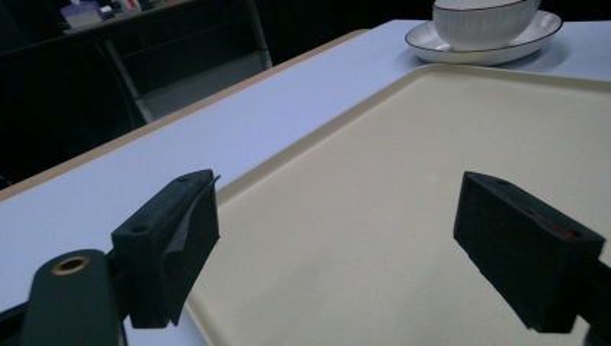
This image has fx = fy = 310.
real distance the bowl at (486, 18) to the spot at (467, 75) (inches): 2.5
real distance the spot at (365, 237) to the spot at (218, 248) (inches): 4.2
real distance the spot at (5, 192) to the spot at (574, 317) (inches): 22.9
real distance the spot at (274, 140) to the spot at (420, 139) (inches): 6.0
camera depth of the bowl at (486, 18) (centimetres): 34.9
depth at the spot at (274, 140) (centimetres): 34.7
